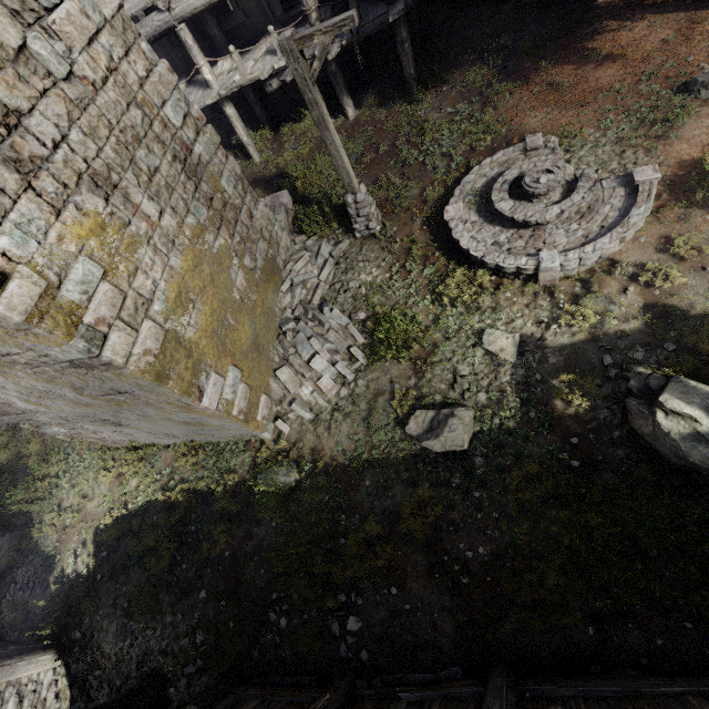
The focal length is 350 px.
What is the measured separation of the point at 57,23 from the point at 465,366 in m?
8.84

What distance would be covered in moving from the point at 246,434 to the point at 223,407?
158 cm

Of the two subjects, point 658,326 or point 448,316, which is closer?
point 658,326

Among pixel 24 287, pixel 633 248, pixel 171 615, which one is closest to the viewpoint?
pixel 24 287

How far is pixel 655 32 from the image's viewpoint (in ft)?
30.5

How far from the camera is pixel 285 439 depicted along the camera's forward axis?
8.44 metres

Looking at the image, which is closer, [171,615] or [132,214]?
[132,214]

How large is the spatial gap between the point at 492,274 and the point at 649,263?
2.89 meters

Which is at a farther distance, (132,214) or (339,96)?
(339,96)

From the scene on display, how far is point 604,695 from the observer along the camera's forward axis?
4.35 meters

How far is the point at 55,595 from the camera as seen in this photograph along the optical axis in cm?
910

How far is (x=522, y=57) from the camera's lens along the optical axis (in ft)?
36.3

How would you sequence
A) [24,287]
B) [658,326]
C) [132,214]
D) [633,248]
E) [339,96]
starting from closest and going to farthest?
[24,287] → [132,214] → [658,326] → [633,248] → [339,96]

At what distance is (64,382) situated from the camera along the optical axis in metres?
6.20

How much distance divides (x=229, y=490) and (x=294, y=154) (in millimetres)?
12401

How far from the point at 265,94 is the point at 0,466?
58.3 ft

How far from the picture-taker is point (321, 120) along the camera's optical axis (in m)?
7.93

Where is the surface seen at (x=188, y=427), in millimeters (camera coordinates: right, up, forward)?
(-3894, -1706, 8336)

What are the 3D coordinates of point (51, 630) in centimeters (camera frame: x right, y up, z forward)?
(-715, -652, 837)

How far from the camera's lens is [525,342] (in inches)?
287

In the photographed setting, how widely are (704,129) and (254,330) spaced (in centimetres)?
1096

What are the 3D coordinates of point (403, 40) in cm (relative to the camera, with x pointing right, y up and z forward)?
(158, 1004, 1134)

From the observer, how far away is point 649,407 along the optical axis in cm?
545
